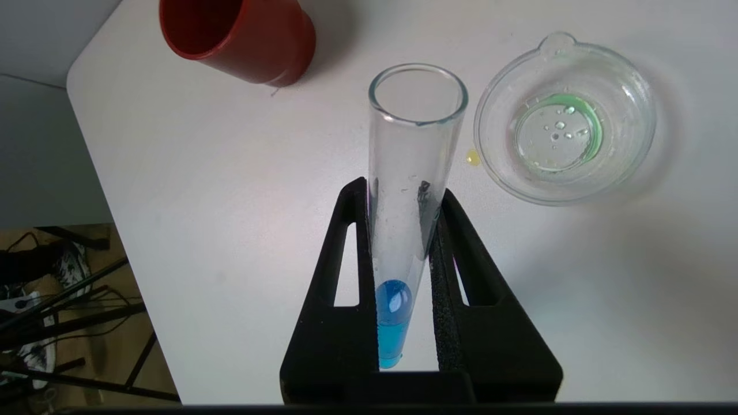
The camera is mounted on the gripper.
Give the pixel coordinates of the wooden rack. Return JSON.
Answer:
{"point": null}
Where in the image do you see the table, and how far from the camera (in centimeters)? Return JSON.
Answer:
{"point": [231, 219], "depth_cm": 35.1}
